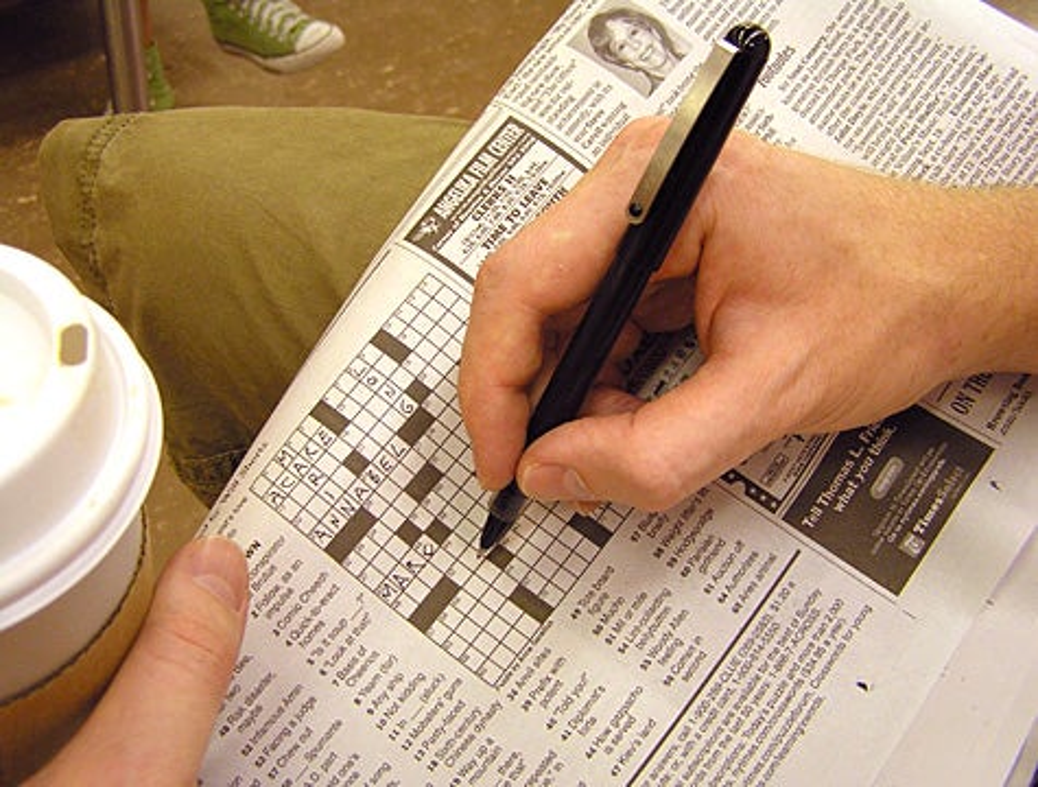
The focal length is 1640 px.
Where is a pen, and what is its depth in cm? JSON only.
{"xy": [645, 239], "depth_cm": 36.1}
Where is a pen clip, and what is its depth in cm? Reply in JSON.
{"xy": [680, 130], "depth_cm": 34.7}
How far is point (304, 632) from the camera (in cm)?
38.9
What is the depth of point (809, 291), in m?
0.386
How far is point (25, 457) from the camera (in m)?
0.283
